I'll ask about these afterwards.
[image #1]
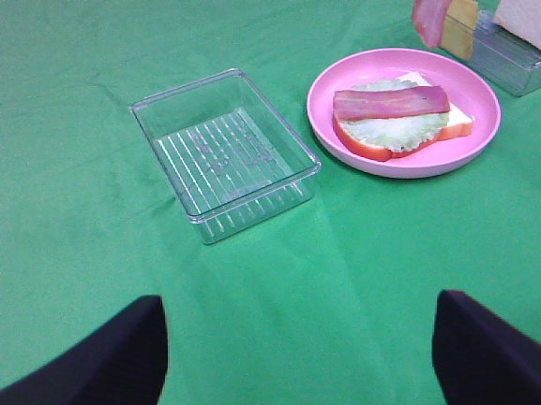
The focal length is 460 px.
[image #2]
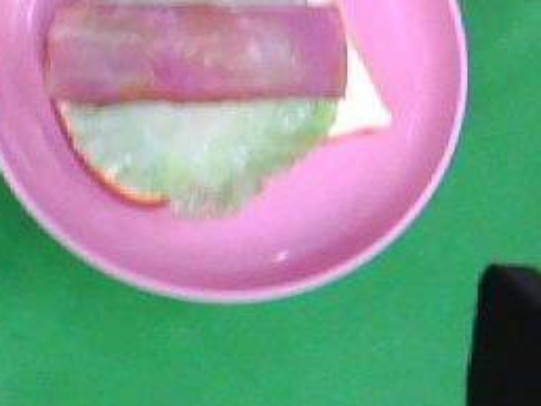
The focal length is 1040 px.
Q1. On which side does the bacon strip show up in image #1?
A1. right

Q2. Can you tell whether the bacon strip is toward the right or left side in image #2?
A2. left

